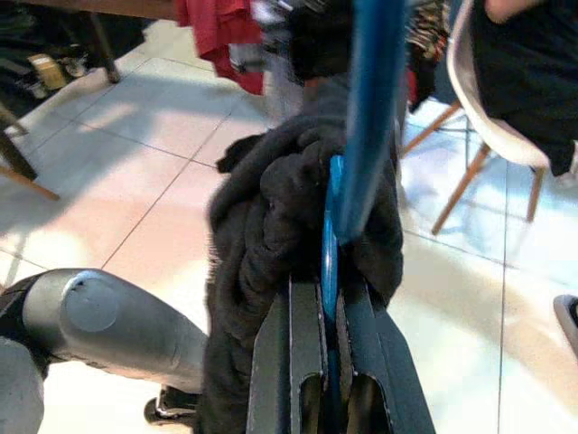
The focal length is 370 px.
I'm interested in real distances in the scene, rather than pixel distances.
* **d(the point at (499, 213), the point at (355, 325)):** 50.8 inches.
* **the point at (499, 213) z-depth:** 46.0 inches.
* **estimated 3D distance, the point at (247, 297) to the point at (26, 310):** 11.5 inches.
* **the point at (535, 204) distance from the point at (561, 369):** 20.6 inches.
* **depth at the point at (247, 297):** 4.3 inches.
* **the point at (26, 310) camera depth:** 12.0 inches.
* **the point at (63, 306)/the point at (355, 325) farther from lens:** The point at (63, 306).
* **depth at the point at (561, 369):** 34.2 inches.
